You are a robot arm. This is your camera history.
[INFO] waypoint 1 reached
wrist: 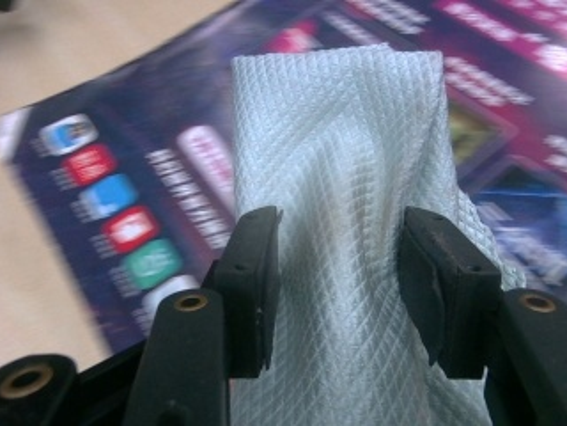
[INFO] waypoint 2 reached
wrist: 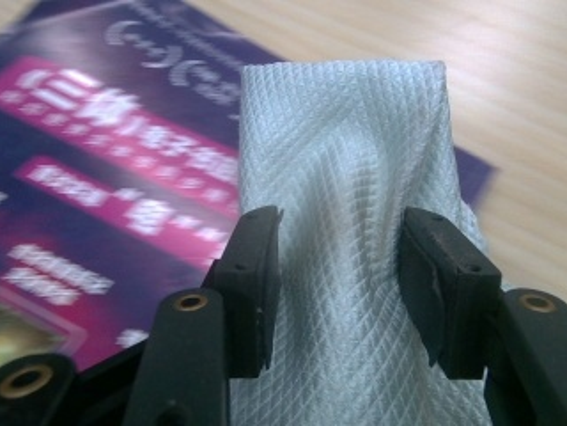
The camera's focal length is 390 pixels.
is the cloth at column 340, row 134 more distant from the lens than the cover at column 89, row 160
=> No.
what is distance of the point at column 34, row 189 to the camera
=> Approximately 0.131 m.
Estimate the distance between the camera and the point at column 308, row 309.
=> Approximately 0.087 m.
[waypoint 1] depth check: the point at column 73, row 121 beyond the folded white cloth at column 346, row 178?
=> Yes.
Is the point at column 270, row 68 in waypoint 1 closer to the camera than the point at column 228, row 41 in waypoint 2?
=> Yes.
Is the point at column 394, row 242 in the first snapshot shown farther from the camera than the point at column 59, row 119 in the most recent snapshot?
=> No.
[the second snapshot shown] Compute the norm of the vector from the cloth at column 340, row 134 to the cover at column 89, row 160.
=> Approximately 0.089 m.
